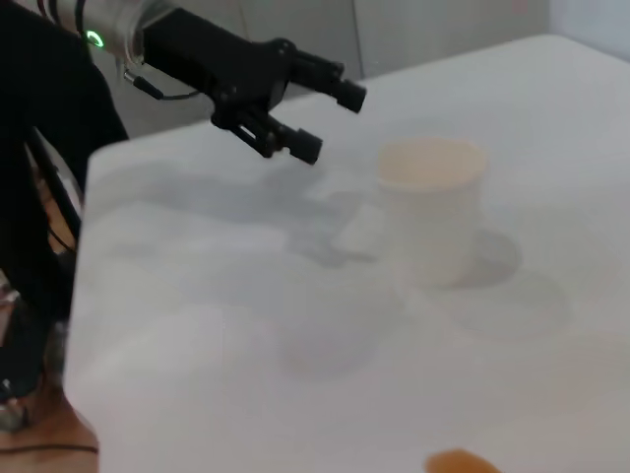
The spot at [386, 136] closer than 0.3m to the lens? No.
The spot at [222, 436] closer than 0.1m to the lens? No.
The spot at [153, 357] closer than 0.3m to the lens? No.
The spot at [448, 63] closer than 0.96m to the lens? Yes.
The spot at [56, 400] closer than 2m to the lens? Yes.
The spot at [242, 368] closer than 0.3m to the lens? No.
